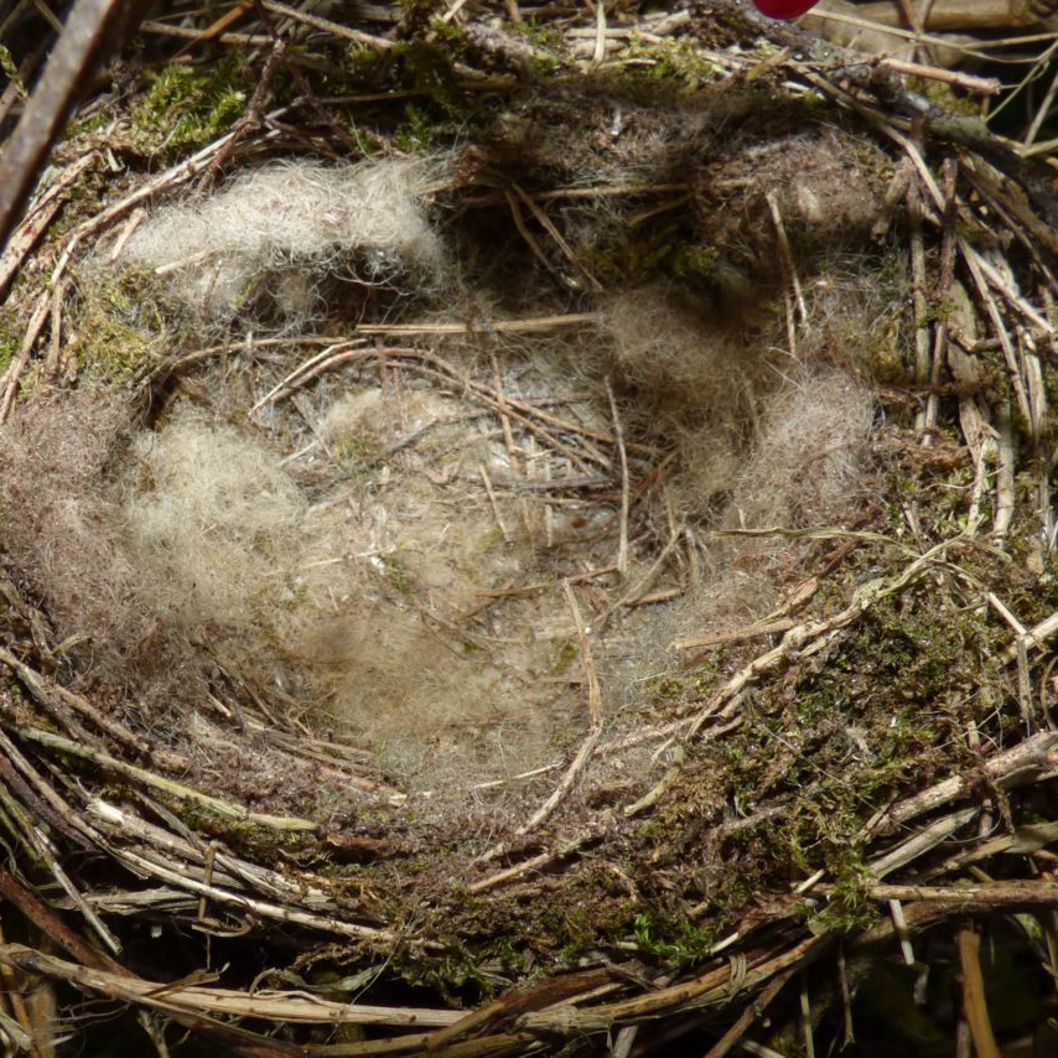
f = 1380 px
### Length of the white wool fiber at pixel (295, 232)?
[a] 0.7 inches [b] 1.4 inches
[b]

